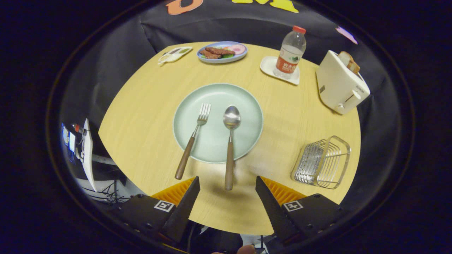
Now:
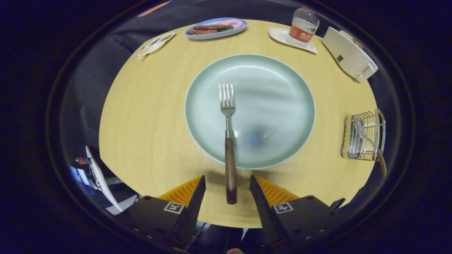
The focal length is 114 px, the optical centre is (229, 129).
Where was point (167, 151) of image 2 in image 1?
[155, 139]
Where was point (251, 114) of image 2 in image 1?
[214, 128]
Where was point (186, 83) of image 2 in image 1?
[184, 97]
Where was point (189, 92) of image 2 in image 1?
[181, 105]
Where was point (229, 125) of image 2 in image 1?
[197, 131]
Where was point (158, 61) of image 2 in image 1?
[172, 72]
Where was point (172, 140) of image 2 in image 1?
[161, 133]
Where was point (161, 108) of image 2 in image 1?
[162, 110]
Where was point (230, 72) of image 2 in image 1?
[213, 96]
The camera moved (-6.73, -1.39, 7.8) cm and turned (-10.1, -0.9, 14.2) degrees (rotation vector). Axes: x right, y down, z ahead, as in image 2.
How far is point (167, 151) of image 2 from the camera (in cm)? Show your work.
Same point in image 1: (155, 139)
Lens distortion: too large to triangulate
Depth ~ 18.2 cm
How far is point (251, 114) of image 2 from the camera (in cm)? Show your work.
Same point in image 1: (214, 128)
Lens distortion: small
Corrected for the turn = (214, 128) rotated by (10.1, 0.9, -14.2) degrees = (213, 111)
Shift in x = 213 - 251 = -38 px
Pixels from centre = 213 - 229 = -16 px
Depth = (focal length * move right - pixels from centre * move ahead) / shift = (114 * (-6.73) - (-16) * 7.8) / (-38) = (-767.22 - (-124.8)) / (-38) = -642.42 / (-38) = 16.9 cm
